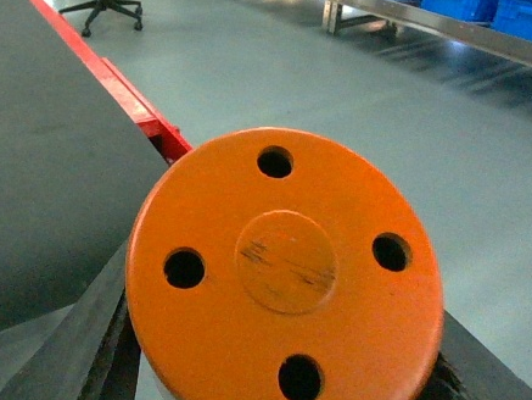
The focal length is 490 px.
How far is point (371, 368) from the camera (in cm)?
6.2
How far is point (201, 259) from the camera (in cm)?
6.8
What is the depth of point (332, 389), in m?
0.061
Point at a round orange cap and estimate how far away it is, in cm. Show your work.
Position in the image: (283, 264)
Endpoints: (127, 275), (438, 275)
Span in the image = 438 - 127 = 311 px
Real span ≈ 4.4 cm
Distance from the camera = focal length * real span / span in the image = 490 * 4.4 / 311 = 6.9 cm
